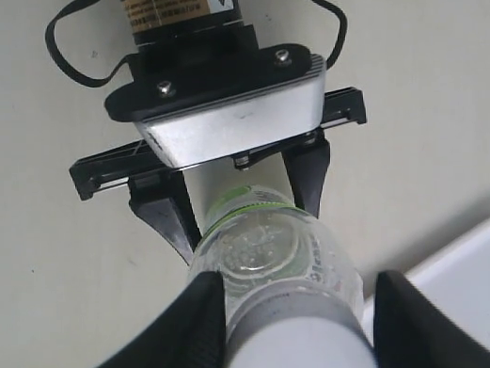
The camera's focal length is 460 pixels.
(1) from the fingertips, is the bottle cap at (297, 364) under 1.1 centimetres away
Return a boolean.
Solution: False
